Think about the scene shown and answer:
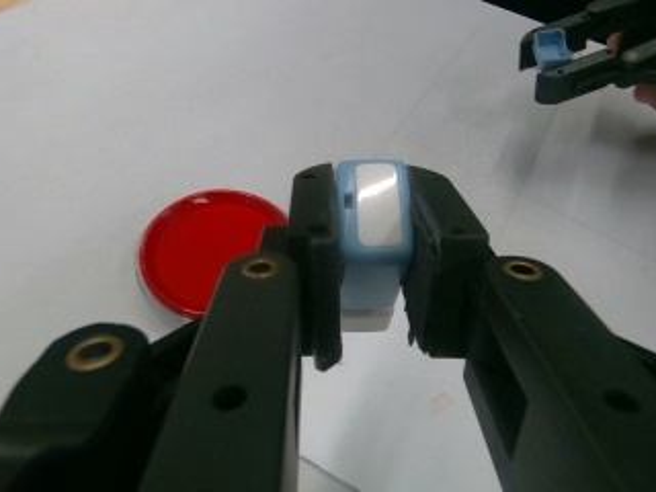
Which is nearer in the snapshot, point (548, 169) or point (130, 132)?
point (130, 132)

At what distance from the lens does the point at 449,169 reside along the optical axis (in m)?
0.293

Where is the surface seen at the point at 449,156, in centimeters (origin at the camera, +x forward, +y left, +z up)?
(30.0, -8.3, 6.0)

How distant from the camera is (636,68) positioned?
0.235 meters

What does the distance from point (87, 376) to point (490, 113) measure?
339 mm

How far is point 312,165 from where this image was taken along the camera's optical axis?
0.278m

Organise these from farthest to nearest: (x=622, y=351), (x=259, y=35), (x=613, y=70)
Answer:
1. (x=259, y=35)
2. (x=613, y=70)
3. (x=622, y=351)

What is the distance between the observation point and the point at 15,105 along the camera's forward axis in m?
0.274

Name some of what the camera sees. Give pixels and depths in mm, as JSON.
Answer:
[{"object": "red dish", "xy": [203, 247], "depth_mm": 217}]

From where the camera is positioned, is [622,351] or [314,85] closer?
[622,351]

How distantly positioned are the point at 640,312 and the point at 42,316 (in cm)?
30.7

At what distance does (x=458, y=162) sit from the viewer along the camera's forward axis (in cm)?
29.7

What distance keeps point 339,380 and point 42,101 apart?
9.85 inches

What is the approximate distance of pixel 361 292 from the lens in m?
0.106

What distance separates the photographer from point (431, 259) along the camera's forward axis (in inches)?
3.39

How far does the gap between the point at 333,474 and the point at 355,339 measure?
6.0 centimetres

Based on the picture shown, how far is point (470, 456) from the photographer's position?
0.617 feet

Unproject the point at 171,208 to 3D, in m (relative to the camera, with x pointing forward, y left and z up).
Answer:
(0.223, 0.078, 0.019)
